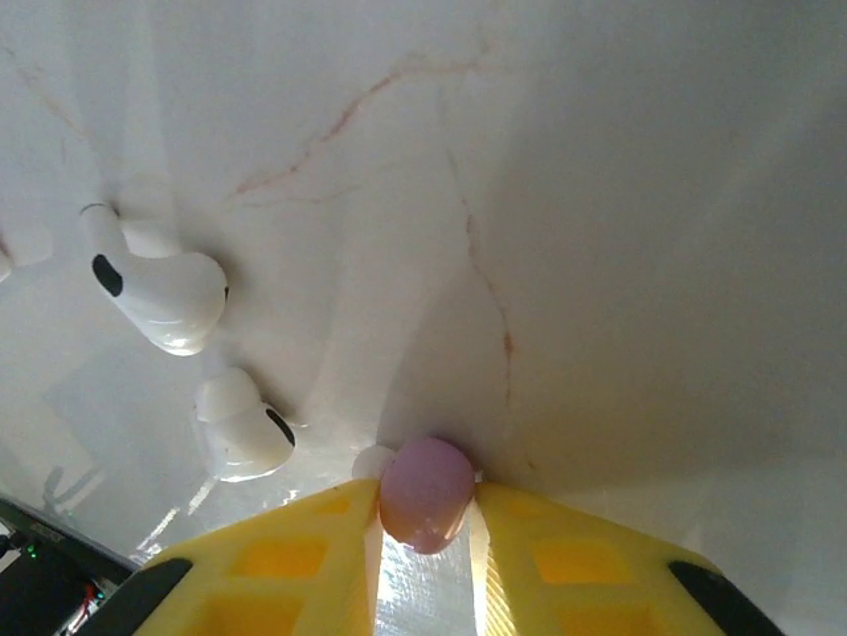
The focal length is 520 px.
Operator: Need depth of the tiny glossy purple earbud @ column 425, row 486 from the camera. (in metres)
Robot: It's roughly 0.079 metres from the lens.
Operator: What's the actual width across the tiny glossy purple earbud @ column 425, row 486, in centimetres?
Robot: Maybe 1.4 centimetres.
